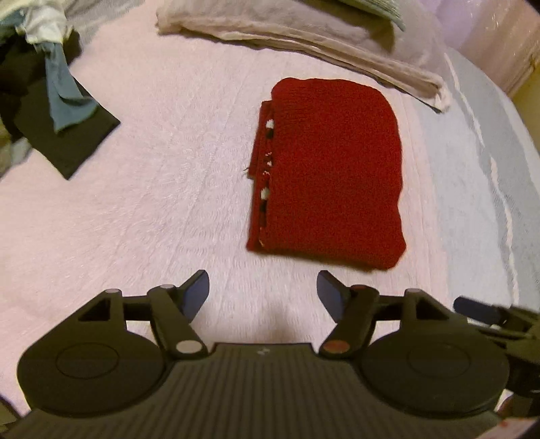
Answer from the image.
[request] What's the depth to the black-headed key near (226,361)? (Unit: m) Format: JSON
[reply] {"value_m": null}
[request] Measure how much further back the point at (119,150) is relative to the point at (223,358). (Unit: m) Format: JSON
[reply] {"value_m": 0.29}
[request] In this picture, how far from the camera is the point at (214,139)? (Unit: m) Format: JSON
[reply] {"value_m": 0.38}
